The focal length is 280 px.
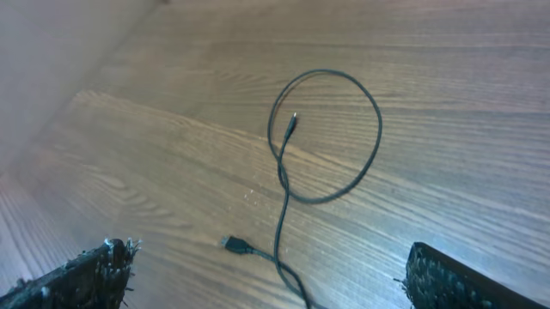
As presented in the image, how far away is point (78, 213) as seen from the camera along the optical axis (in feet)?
1.68

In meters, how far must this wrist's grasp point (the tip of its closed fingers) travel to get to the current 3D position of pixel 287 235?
0.25

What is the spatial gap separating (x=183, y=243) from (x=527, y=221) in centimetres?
38.7

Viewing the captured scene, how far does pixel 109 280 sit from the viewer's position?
0.08m

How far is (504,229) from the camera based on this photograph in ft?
0.85

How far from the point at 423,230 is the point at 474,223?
0.05 m

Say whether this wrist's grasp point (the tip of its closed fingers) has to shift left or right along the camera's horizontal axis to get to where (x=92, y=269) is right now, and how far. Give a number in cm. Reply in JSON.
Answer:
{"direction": "left", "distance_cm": 4.8}

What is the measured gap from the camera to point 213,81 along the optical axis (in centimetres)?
56.7

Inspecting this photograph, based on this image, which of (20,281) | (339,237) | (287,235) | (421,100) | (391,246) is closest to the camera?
(391,246)

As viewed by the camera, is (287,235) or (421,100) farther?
(421,100)

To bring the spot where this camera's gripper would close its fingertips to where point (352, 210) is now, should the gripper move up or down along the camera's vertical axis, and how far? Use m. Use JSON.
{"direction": "down", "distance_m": 0.032}

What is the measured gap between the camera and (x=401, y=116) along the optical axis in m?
0.36

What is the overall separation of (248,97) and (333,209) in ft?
0.85

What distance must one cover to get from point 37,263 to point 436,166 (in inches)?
25.41

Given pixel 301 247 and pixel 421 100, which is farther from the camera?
pixel 421 100

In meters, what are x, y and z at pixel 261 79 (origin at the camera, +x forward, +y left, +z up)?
(0.509, 0.020, 0.135)

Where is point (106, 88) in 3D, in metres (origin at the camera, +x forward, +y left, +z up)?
(0.745, 0.448, 0.173)

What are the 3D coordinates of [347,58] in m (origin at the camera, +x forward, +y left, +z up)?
(0.453, -0.122, 0.154)

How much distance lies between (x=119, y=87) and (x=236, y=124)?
0.43 meters

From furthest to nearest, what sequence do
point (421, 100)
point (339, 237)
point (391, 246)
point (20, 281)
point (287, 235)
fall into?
point (20, 281)
point (421, 100)
point (287, 235)
point (339, 237)
point (391, 246)

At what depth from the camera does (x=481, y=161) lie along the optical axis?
29.6 centimetres

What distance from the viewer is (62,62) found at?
768 millimetres

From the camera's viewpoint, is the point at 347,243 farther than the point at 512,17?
No

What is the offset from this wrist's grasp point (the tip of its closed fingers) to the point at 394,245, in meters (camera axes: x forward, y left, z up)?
(0.192, -0.126, -0.060)

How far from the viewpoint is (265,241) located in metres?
0.34

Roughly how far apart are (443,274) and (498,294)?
0.02m

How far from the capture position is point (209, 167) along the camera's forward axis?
0.44 m
